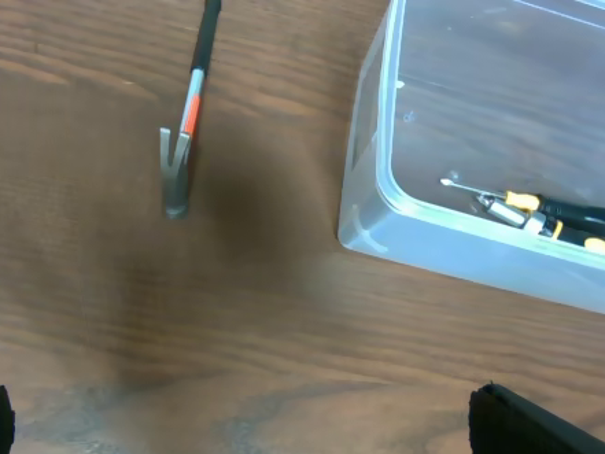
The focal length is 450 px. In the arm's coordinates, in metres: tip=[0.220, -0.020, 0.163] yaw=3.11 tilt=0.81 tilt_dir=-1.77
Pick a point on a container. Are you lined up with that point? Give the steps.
Container: at (526, 95)
Where the gripper would land, going straight down: (199, 405)
Gap right in the image ≈ 0.261 m
Gap up in the image ≈ 0.251 m
Image right, in the arm's axes = (cos(yaw), sin(yaw)) = (cos(3.11), sin(3.11)) = (-1.000, 0.032)
Image up, in the arm's axes = (-sin(yaw), cos(yaw)) = (-0.032, -1.000)
Move = gap right × image right + gap up × image up = 0.261 × (-1.000, 0.032) + 0.251 × (-0.032, -1.000) = (-0.269, -0.243) m
Target = tip + move = (0.220, -0.020) + (-0.269, -0.243) = (-0.049, -0.263) m
Distance to move = √((-0.269)² + (-0.243)²) = 0.363 m
Lined up (within 0.02 m)? 0.363 ≥ 0.02, so no
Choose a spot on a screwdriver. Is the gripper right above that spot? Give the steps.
Screwdriver: at (602, 221)
Where the gripper would land, going straight down: (199, 405)
Gap right in the image ≈ 0.286 m
Gap up in the image ≈ 0.131 m
Image right, in the arm's axes = (cos(yaw), sin(yaw)) = (cos(3.11), sin(3.11)) = (-1.000, 0.032)
Image up, in the arm's axes = (-sin(yaw), cos(yaw)) = (-0.032, -1.000)
Move = gap right × image right + gap up × image up = 0.286 × (-1.000, 0.032) + 0.131 × (-0.032, -1.000) = (-0.290, -0.122) m
Target = tip + move = (0.220, -0.020) + (-0.290, -0.122) = (-0.070, -0.142) m
Distance to move = √((-0.290)² + (-0.122)²) = 0.315 m
Lined up (within 0.02 m)? 0.315 ≥ 0.02, so no
